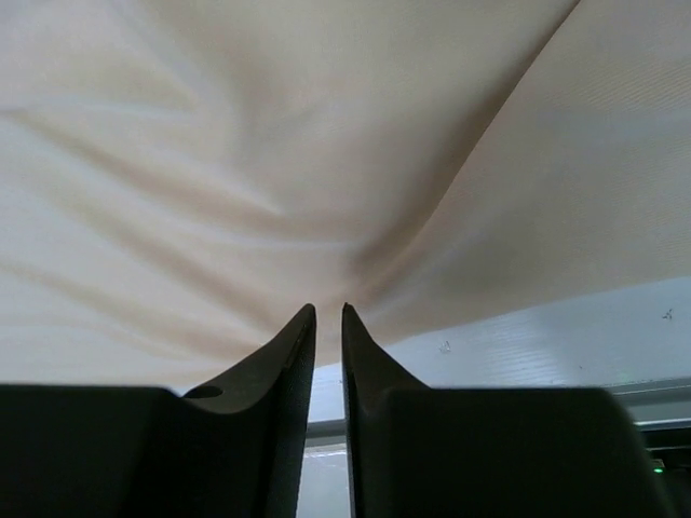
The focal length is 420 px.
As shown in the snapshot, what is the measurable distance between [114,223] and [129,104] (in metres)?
0.057

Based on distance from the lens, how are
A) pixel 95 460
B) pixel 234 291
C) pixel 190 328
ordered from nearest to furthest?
pixel 95 460 < pixel 234 291 < pixel 190 328

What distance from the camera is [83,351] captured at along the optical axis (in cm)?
25.2

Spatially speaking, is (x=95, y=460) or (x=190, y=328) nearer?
(x=95, y=460)

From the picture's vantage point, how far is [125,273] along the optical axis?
0.638 feet

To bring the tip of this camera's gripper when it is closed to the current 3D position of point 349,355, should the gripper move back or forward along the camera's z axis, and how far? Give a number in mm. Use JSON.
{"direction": "back", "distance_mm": 52}

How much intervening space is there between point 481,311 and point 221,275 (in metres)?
0.114

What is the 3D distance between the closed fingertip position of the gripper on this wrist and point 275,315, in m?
0.061

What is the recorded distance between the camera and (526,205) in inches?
5.59

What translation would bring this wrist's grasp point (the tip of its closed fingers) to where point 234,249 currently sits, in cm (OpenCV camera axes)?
(-4.0, -2.3, 2.5)

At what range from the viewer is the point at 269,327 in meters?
0.210

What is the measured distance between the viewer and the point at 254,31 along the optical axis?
114mm

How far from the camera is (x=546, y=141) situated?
12.5 centimetres

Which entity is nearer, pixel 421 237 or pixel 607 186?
pixel 607 186

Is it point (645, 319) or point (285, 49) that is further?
point (645, 319)

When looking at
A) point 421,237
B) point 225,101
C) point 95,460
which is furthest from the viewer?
point 421,237

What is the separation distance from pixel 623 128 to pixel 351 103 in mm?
79

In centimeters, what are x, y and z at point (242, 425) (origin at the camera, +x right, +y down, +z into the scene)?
(-1.2, 1.9, 4.9)

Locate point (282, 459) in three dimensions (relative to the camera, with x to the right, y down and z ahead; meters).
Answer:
(-0.012, 0.036, 0.077)

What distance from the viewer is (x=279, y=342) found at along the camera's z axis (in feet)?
0.347

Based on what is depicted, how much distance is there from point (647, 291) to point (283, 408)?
0.509 feet

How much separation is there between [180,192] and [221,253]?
0.031 meters

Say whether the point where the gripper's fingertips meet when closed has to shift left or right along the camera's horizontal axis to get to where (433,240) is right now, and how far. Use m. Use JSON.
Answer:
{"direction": "right", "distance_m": 0.039}

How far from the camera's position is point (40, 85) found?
0.134 metres

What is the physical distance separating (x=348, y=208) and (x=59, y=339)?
20.2 cm

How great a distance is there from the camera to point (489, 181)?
0.137 m

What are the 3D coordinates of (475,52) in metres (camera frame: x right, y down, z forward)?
(0.034, -0.056, 0.111)
